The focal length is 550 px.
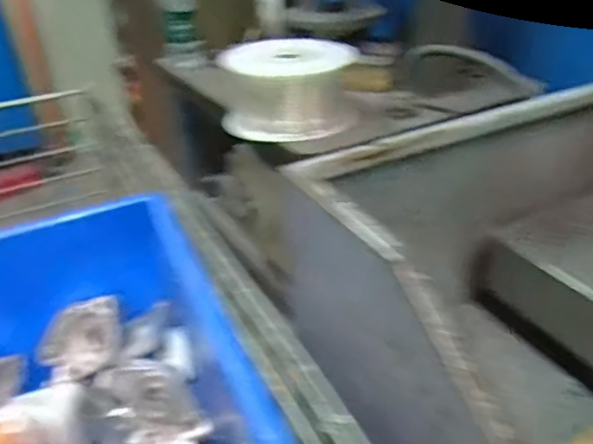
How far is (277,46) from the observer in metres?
1.457

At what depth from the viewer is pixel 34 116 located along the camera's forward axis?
40.10 inches

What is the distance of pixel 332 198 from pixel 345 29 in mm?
1404

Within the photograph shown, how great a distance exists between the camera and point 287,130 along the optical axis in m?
1.342

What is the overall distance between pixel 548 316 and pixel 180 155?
1958 millimetres

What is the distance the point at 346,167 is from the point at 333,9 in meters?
1.312

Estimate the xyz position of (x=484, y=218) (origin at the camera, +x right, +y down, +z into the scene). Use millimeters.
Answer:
(208, -3, 608)

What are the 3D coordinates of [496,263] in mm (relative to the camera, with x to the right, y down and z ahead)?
(221, 45, 608)

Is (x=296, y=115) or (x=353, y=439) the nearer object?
(x=353, y=439)

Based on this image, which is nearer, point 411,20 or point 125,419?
point 125,419

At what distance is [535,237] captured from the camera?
1.952ft

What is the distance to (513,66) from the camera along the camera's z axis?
4.535 feet

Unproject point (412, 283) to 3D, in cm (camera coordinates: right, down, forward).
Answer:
(7.2, 3.8, 34.1)

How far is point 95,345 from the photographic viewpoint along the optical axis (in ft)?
2.072

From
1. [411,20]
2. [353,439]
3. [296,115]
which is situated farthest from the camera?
[411,20]

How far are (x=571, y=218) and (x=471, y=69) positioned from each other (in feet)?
3.023

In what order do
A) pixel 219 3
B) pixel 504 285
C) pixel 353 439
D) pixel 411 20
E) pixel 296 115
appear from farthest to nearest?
pixel 219 3 > pixel 411 20 > pixel 296 115 > pixel 504 285 > pixel 353 439

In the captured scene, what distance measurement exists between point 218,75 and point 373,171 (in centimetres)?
131.1

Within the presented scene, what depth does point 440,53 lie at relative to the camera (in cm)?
142.5

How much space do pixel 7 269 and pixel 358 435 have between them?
0.503 meters

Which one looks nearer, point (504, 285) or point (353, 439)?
point (353, 439)

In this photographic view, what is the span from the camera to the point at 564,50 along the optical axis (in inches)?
51.89

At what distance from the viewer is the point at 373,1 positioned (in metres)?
1.627
